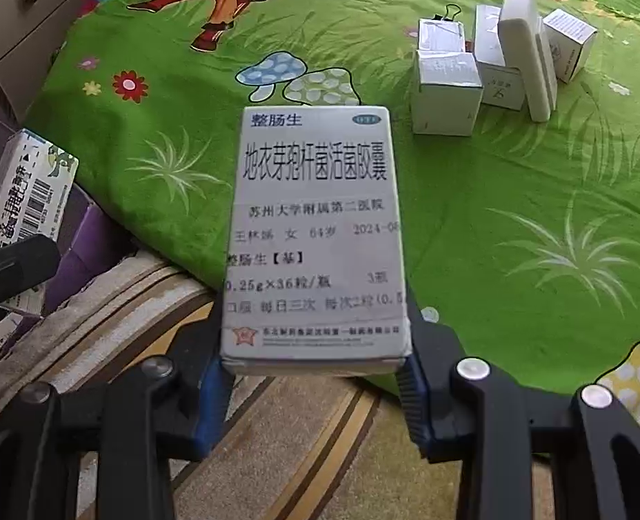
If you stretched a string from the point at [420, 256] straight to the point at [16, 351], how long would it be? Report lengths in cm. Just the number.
22.5
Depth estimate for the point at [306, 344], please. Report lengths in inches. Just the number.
3.4
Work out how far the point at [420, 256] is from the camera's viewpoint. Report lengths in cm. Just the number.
22.6
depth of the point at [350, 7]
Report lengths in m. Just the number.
0.340
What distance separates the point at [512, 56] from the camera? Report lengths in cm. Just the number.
22.8
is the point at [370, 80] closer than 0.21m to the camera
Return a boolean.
False
